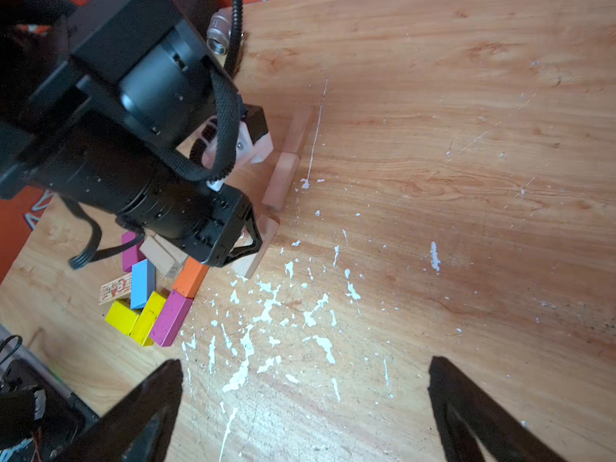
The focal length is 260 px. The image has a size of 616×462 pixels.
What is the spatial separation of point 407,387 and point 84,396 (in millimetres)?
415

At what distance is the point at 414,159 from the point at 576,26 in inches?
9.14

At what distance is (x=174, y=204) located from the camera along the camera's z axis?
20.4 cm

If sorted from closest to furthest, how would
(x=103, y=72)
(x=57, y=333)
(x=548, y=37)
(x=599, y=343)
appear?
1. (x=103, y=72)
2. (x=599, y=343)
3. (x=548, y=37)
4. (x=57, y=333)

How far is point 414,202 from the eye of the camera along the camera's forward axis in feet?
0.958

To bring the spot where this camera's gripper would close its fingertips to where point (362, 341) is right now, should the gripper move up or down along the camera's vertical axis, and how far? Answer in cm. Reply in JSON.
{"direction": "down", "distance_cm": 5.5}

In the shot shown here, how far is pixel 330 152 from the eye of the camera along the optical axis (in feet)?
1.149

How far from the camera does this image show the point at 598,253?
0.744 ft

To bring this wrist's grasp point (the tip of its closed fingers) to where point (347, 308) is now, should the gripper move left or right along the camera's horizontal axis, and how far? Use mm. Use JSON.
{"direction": "right", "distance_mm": 42}

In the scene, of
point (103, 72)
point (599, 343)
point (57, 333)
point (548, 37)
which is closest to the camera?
point (103, 72)

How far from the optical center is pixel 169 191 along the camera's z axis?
0.197 m

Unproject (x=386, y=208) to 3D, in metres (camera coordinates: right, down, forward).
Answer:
(0.091, -0.025, 0.300)

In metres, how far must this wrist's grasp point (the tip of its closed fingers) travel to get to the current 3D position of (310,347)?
0.195

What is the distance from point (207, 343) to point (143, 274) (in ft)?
0.462

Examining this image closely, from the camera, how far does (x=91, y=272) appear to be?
1.398 feet

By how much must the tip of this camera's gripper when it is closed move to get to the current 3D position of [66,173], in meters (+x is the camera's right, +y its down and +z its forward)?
(-0.137, -0.079, 0.048)

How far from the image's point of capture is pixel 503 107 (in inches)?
11.54

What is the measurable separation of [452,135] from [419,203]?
8.9 cm

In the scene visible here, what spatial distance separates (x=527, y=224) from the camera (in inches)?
9.85

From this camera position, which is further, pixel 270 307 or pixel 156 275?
pixel 156 275

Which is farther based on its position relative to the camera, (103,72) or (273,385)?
(273,385)

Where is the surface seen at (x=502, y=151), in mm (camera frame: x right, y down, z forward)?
(210, -80, 279)

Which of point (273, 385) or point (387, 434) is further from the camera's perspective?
point (273, 385)

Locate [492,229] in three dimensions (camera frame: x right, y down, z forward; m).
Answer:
(0.184, -0.002, 0.258)

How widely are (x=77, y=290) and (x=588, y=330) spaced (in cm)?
64.3

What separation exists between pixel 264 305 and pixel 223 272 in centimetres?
7.6

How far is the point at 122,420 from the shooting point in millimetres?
68
